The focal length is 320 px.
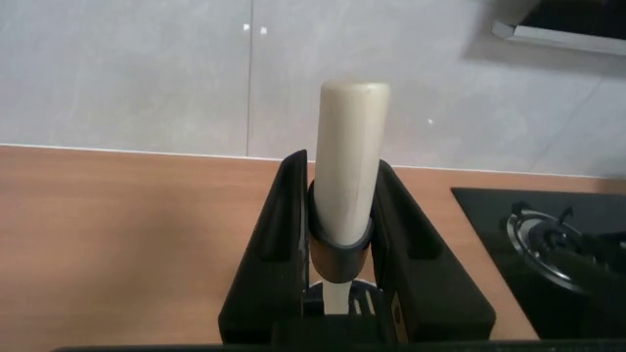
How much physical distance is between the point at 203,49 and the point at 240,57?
5.0 centimetres

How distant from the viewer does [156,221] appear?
1.444 ft

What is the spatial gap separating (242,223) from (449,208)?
0.355 meters

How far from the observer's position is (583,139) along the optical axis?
2.098ft

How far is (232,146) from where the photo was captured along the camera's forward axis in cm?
56.6

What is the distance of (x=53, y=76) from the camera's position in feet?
1.474

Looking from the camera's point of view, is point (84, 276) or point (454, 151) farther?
point (454, 151)

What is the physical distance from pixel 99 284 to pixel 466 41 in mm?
593

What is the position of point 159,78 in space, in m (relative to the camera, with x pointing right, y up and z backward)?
(-0.226, 0.147, -0.468)

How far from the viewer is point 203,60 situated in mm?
454

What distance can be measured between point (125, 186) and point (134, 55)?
0.191 meters

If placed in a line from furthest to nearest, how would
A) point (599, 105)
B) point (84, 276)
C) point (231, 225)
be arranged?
point (599, 105)
point (231, 225)
point (84, 276)

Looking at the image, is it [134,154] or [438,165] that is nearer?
[134,154]

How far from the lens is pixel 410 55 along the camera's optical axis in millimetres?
482

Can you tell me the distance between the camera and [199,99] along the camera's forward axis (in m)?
0.496

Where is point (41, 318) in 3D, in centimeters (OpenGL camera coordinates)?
(-28.6, -14.9, -32.8)

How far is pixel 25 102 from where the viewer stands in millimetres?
470

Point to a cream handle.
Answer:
(353, 127)
